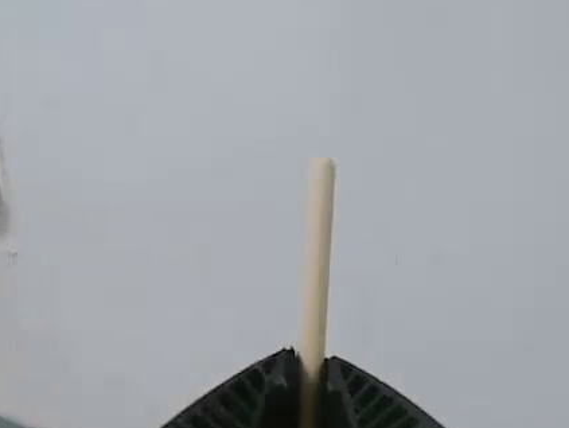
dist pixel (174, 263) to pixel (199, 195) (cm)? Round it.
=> 7 cm
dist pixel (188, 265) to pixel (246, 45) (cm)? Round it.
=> 18 cm
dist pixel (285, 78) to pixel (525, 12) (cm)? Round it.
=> 16 cm
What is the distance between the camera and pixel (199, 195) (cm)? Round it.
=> 47 cm
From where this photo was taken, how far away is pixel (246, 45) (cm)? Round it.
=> 42 cm
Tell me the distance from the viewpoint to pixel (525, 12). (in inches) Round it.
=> 14 in
